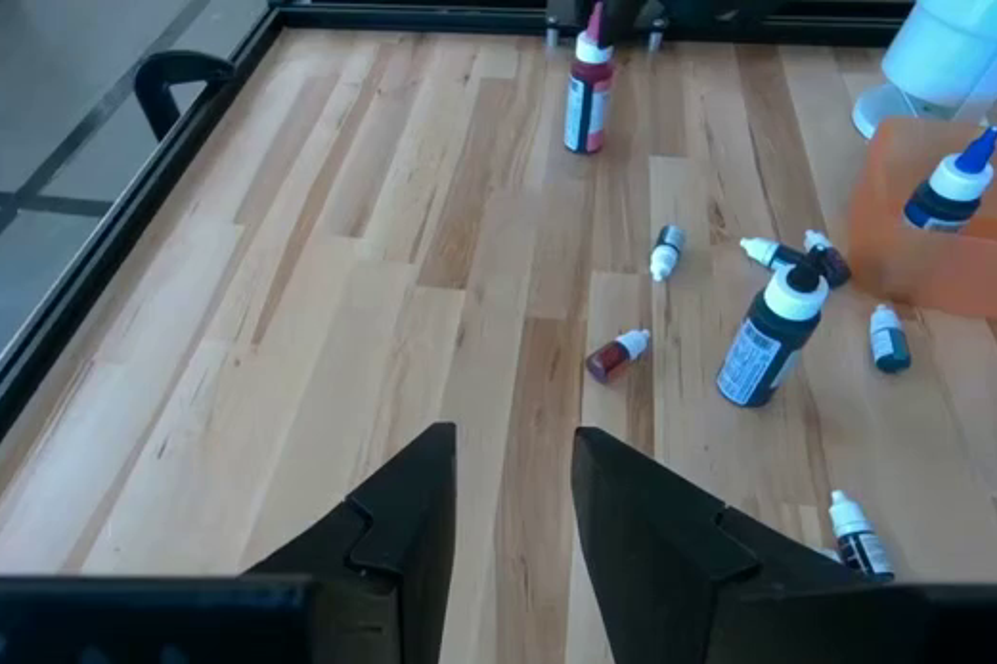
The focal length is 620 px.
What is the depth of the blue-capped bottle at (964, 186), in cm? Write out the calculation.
Actual size ≈ 3.1 cm
Endpoints: (940, 165), (980, 200)
Apparent size = √((980 − 940)² + (200 − 165)²) = 53 px
Distance = focal length × actual size ÷ apparent size = 620 × 3.1 ÷ 53 = 36.3 cm
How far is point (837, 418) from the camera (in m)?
0.370
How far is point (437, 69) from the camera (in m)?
0.629
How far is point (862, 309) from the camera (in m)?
0.418
